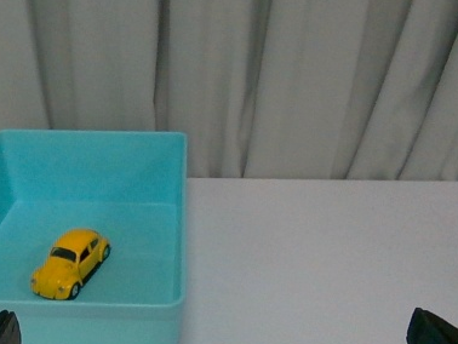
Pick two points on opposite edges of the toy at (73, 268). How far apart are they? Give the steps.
Real size ≈ 4.6 cm
Endpoints: (51, 251), (87, 279)
Apparent size = √((87 - 51)² + (279 - 251)²) = 46 px
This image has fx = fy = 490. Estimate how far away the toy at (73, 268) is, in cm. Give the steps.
Depth = focal length · real size / apparent size = 490 · 4.6 / 46 = 49.0 cm
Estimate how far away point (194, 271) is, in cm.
53.5
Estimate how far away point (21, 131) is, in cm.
59.3
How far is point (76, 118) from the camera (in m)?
0.63
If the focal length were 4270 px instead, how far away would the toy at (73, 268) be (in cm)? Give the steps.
Depth = focal length · real size / apparent size = 4270 · 4.6 / 46 = 427.0 cm
